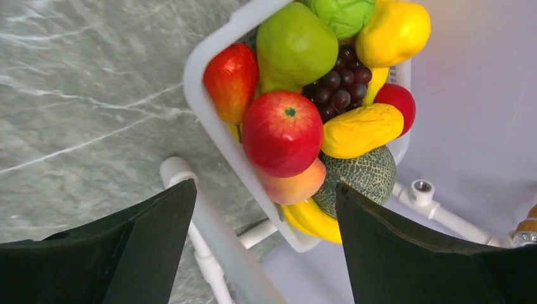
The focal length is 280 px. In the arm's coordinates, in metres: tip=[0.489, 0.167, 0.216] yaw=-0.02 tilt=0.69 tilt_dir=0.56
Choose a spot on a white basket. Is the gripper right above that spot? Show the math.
White basket: at (208, 107)
Going straight down, the gripper lands at: (160, 91)
Offset right in the image ≈ 0.013 m
Offset up in the image ≈ 0.011 m (measured parallel to the ground, though from here the point appears below the landing spot)
Image right, in the arm's axes = (cos(yaw), sin(yaw)) = (cos(-0.02), sin(-0.02)) = (1.000, -0.020)
Image up, in the arm's axes = (-sin(yaw), cos(yaw)) = (0.020, 1.000)
Move = offset right · image right + offset up · image up = 0.013 · (1.000, -0.020) + 0.011 · (0.020, 1.000) = (0.013, 0.011) m
New position = tip + move = (0.489, 0.167) + (0.013, 0.011) = (0.502, 0.178) m
Distance to move = √(0.013² + 0.011²) = 0.017 m
Lined up (within 0.02 m)? 0.017 < 0.02, so yes
